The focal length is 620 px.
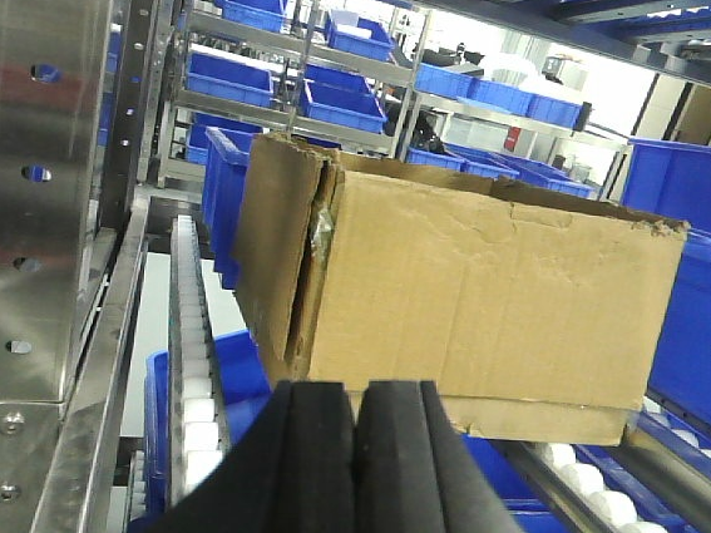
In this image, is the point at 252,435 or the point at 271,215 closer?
the point at 252,435

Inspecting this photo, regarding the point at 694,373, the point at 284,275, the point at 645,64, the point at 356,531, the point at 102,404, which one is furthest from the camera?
the point at 645,64

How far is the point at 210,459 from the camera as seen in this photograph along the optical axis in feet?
1.31

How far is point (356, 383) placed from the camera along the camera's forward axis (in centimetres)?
45.2

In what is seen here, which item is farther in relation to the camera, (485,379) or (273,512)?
(485,379)

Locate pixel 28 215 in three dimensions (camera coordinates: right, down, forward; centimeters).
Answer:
(-15.9, -2.5, 30.3)

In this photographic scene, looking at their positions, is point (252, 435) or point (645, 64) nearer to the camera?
point (252, 435)

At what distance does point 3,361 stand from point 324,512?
31.0cm

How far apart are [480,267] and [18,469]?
1.040ft

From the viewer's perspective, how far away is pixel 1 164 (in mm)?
289

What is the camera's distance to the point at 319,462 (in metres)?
0.09

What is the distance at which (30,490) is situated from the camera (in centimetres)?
32.8

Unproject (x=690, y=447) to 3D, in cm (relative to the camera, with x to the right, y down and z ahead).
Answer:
(29.6, 15.9, 57.0)

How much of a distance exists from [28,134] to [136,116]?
0.59 metres

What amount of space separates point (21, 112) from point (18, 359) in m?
0.13

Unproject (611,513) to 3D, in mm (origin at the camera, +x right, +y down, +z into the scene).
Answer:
(193, 187, 489)

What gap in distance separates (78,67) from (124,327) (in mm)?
282

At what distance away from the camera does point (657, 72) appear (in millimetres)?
1027

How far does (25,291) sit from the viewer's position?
12.50 inches

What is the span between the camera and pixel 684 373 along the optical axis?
2.292 ft

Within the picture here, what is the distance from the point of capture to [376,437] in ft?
0.31

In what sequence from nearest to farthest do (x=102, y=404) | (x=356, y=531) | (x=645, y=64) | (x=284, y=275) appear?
(x=356, y=531) < (x=102, y=404) < (x=284, y=275) < (x=645, y=64)

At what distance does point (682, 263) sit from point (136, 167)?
2.273ft
